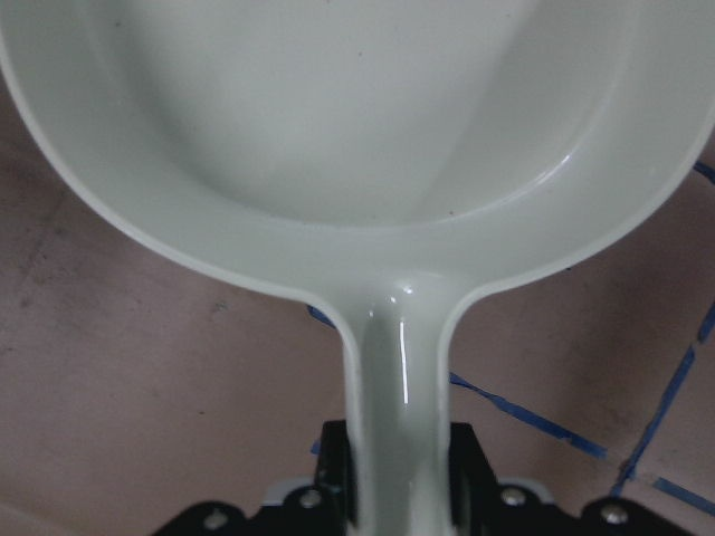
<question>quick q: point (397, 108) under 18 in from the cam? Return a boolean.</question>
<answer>True</answer>
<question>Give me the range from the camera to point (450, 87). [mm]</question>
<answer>202 mm.</answer>
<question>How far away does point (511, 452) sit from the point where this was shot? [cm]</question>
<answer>42.0 cm.</answer>
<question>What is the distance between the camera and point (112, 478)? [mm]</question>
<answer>399 mm.</answer>
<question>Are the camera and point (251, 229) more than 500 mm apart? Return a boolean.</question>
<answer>False</answer>
